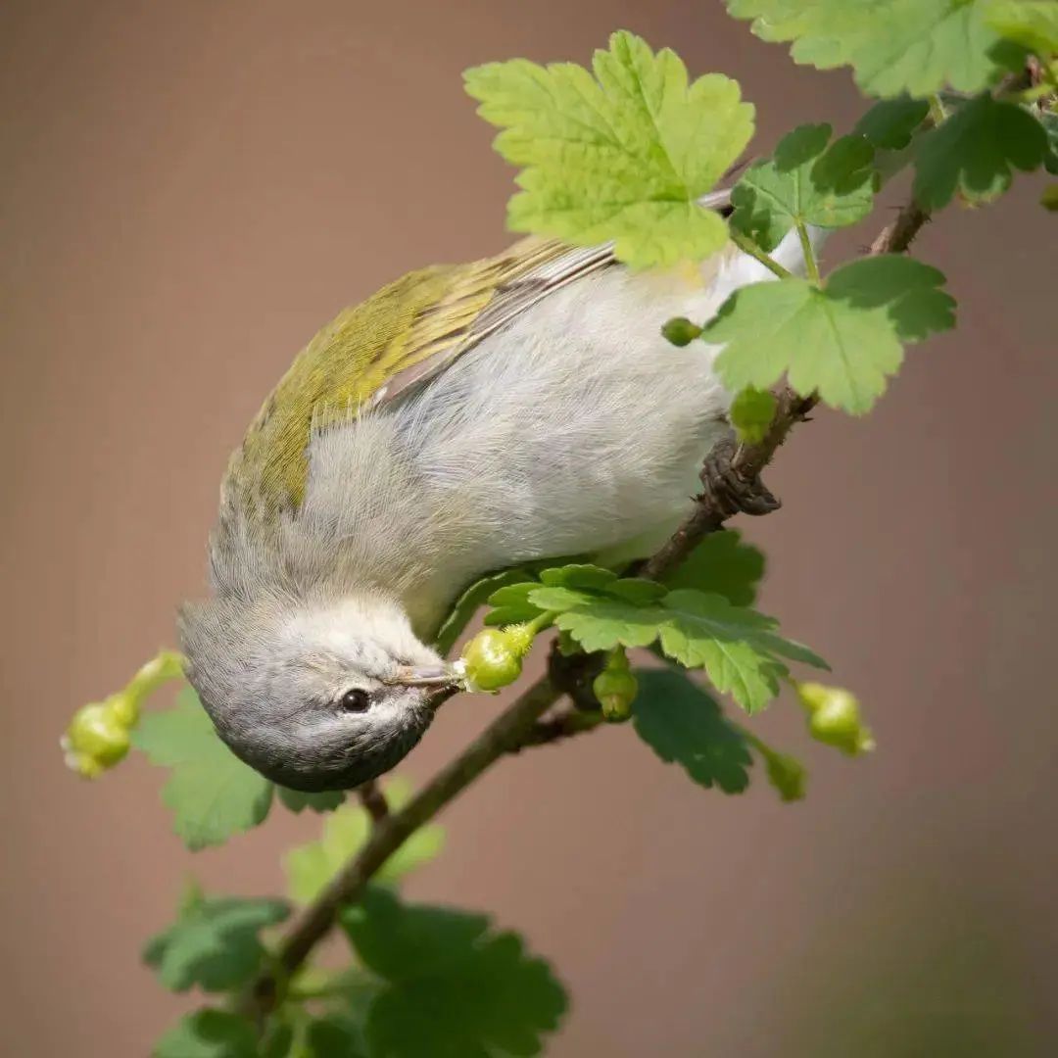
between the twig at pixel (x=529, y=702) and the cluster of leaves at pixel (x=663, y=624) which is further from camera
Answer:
The twig
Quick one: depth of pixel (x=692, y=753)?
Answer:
10.0 in
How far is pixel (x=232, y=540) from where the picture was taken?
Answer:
12.0 in
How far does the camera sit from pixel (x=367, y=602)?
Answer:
11.8 in
